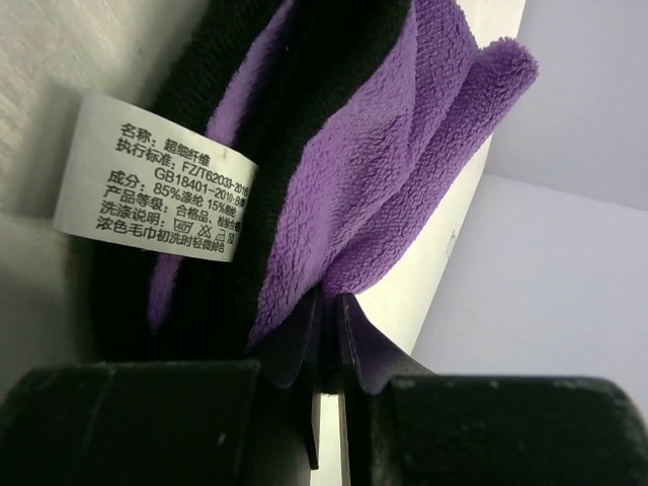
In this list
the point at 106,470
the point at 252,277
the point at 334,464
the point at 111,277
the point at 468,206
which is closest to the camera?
the point at 106,470

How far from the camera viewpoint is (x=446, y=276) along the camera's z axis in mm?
784

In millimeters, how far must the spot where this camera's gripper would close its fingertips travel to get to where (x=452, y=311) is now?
647

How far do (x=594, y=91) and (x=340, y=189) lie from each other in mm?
708

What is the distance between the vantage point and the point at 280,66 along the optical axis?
0.281ft

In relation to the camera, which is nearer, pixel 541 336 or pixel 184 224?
pixel 184 224

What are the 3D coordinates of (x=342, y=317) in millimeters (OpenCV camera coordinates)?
(3, 19, 110)

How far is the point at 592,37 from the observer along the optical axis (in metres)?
0.572

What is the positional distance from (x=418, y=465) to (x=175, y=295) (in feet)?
0.217

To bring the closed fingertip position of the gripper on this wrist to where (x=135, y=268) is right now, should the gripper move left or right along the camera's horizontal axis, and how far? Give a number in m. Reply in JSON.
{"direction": "left", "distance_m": 0.033}

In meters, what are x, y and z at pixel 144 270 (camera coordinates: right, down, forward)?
(-0.034, 0.004, 0.071)

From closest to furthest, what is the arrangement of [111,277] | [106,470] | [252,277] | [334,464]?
[106,470] < [111,277] < [252,277] < [334,464]

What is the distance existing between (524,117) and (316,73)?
766 mm

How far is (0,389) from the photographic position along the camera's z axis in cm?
6.1

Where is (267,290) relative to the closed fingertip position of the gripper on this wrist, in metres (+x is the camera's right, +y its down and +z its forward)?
(-0.014, -0.008, -0.054)

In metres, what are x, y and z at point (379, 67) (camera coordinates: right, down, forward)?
(0.011, -0.042, 0.091)

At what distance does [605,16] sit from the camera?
1.788 ft

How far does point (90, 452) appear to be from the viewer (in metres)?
0.030

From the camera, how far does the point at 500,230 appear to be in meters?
0.815

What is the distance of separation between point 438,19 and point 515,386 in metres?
0.110

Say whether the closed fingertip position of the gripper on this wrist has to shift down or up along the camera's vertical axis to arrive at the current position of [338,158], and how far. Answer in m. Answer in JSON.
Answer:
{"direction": "up", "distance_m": 0.041}

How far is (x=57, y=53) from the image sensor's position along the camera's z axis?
2.11 inches

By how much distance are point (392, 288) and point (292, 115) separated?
0.844 ft

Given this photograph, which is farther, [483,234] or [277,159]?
[483,234]

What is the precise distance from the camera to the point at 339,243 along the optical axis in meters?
0.128

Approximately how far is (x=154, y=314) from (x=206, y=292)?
0.014 meters

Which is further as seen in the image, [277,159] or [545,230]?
[545,230]
